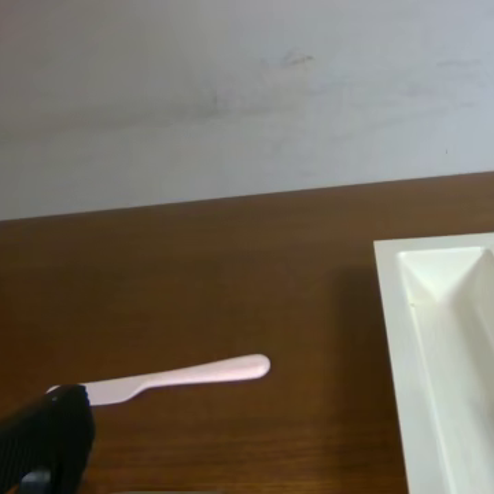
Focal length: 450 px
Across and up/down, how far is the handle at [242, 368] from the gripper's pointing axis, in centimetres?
4.8 cm to the left, then 15.4 cm down
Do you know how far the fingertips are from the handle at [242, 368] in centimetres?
24.8 cm
